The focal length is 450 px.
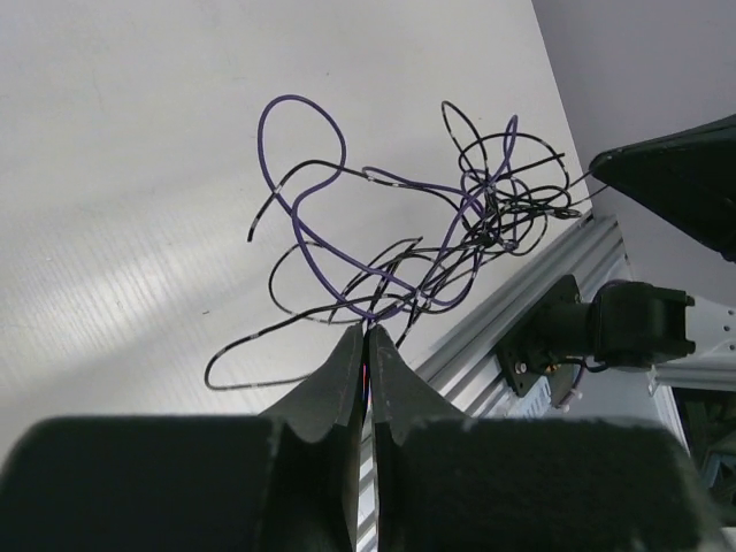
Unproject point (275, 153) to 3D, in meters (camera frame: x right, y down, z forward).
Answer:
(-0.060, -0.102, 0.344)

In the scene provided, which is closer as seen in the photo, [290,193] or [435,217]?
[290,193]

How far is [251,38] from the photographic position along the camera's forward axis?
0.34 m

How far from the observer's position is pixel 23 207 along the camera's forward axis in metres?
0.25

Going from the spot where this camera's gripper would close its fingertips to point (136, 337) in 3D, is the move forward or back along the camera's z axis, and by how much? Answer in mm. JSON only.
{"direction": "forward", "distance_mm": 126}

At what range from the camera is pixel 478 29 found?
0.53 m

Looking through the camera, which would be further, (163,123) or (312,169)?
(312,169)

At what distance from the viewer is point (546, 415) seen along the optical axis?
53.9 centimetres

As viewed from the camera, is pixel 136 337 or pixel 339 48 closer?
pixel 136 337

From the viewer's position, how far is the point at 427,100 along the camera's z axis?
459 millimetres

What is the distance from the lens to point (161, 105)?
0.29 m

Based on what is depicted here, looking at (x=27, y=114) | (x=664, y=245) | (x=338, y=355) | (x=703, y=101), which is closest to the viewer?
(x=338, y=355)

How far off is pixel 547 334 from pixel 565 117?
1.131ft

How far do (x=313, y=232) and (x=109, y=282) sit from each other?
0.484ft

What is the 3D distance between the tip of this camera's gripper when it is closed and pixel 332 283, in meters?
0.22

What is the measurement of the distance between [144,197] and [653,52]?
685 millimetres

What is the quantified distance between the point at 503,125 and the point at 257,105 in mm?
334

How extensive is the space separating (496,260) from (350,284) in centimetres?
21.6

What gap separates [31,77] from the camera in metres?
0.25

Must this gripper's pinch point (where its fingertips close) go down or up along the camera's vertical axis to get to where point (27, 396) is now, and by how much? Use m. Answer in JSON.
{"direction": "down", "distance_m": 0.040}

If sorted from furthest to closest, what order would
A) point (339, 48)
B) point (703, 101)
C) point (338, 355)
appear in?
point (703, 101), point (339, 48), point (338, 355)

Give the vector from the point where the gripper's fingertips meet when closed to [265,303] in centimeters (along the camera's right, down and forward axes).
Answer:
(-6.3, -0.6, 17.9)

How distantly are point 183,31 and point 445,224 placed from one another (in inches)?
10.97

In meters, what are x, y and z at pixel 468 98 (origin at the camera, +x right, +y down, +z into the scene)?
(0.129, -0.214, 0.506)

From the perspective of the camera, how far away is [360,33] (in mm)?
410

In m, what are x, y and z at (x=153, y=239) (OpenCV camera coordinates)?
(-0.126, -0.030, 0.286)

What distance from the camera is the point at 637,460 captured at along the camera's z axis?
32 mm
